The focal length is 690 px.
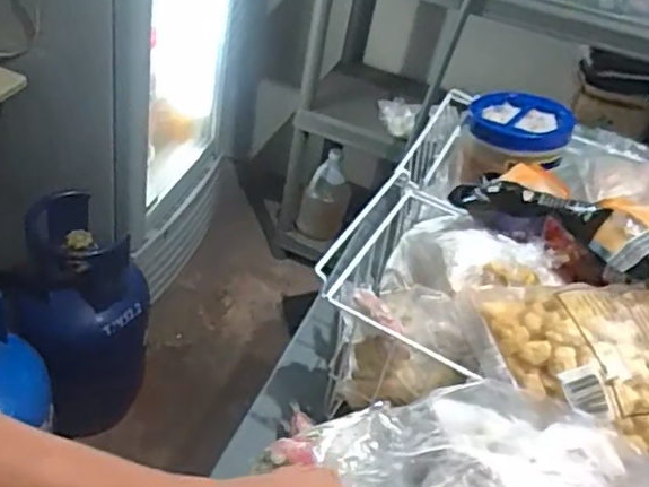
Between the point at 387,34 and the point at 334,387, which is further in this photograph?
the point at 387,34

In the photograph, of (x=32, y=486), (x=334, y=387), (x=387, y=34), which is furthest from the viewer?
(x=387, y=34)

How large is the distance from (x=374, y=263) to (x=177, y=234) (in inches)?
39.16

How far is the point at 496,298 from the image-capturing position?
721mm

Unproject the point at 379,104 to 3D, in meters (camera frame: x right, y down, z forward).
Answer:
(0.125, -0.342, 1.717)

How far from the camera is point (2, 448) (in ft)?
1.10

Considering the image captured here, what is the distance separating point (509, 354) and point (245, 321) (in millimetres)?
1270

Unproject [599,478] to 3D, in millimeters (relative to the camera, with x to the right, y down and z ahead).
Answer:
(206, 179, 568)

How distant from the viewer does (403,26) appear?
5.733ft

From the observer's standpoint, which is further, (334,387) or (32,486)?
(334,387)

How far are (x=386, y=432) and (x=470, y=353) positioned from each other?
0.530ft

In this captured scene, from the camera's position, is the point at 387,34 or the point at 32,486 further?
the point at 387,34

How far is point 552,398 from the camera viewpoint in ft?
2.11

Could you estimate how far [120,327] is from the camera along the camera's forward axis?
135.2 centimetres

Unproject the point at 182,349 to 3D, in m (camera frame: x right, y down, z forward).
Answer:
(-0.387, 0.280, 1.819)

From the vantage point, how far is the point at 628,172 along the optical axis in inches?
37.71

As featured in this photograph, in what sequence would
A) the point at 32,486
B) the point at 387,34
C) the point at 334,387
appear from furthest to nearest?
1. the point at 387,34
2. the point at 334,387
3. the point at 32,486

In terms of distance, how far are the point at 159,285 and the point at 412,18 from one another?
0.92 meters

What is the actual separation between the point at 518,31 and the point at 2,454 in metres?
1.36

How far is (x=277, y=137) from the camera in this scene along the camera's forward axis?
2.20 metres

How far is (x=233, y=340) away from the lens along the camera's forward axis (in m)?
1.85

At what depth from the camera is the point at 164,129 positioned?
184.1 centimetres

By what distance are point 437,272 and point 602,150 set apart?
379mm
